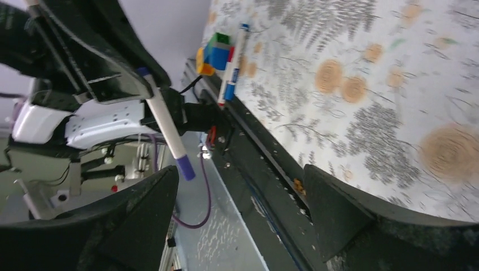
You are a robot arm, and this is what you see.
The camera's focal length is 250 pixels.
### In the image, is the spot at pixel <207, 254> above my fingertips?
no

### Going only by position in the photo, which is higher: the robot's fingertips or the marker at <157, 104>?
the marker at <157, 104>

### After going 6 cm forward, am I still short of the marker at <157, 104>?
yes

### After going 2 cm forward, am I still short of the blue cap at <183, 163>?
yes

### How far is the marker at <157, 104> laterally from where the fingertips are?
left 7.6 cm

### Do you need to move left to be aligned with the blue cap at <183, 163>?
yes

